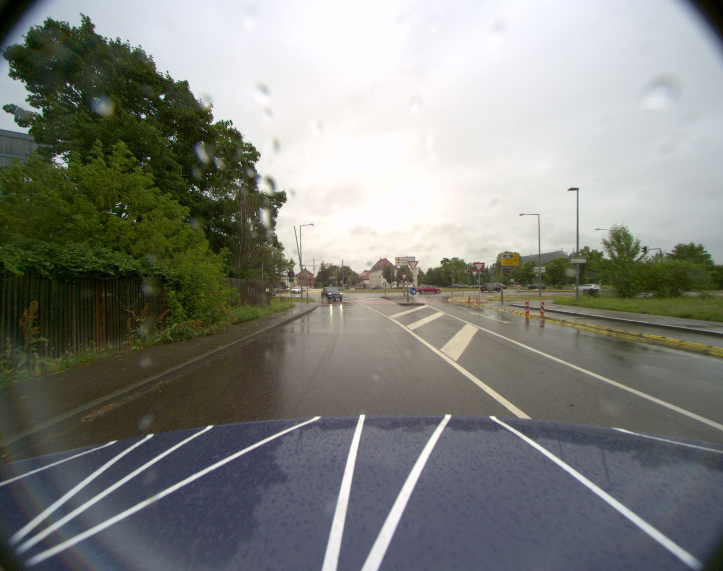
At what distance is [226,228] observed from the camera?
1451 centimetres

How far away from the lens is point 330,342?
7.81 meters

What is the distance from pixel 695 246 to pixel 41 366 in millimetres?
106670

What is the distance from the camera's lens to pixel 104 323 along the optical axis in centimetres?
602

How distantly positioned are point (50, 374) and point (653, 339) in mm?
14933

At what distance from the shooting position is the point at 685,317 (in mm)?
10105

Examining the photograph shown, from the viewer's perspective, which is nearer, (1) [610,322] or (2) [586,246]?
(1) [610,322]

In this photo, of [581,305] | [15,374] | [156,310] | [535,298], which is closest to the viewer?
[15,374]

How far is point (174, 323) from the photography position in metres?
7.79

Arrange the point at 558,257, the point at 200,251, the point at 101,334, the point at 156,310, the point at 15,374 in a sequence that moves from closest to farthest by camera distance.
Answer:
the point at 15,374 → the point at 101,334 → the point at 156,310 → the point at 200,251 → the point at 558,257

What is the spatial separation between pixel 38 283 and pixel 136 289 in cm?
235

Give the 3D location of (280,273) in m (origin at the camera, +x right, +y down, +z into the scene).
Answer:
(-11.41, -2.12, 35.29)

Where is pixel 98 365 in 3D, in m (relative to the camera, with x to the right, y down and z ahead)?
(-5.63, 1.65, 5.40)

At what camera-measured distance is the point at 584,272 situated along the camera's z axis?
6163 centimetres

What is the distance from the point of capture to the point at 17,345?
4.49 metres

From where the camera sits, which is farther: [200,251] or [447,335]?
[200,251]

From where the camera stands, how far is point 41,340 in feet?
15.8

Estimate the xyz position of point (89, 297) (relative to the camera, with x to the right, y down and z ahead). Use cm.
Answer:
(-615, 20, 570)

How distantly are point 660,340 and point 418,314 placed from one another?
876 cm

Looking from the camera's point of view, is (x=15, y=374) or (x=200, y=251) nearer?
(x=15, y=374)

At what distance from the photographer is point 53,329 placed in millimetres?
5029

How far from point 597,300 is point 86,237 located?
2772 centimetres

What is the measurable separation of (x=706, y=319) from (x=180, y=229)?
2145 cm
